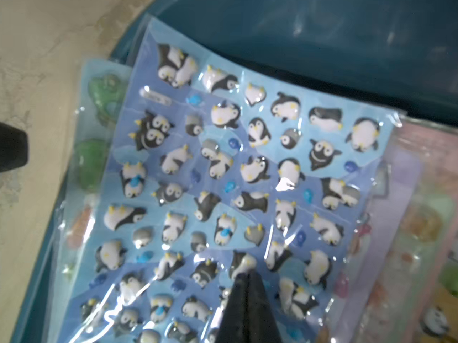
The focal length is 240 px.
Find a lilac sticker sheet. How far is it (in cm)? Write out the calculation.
Location: (243, 161)
Endpoints: (101, 192), (335, 281)
Span in the image = √((335 − 101)² + (281 − 192)²) = 250 px
True span ≈ 9.9 cm
Depth = focal length × true span ÷ span in the image = 240 × 9.9 ÷ 250 = 9.5 cm
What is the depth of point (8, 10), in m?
0.25
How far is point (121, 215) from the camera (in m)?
0.10
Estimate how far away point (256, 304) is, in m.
0.08
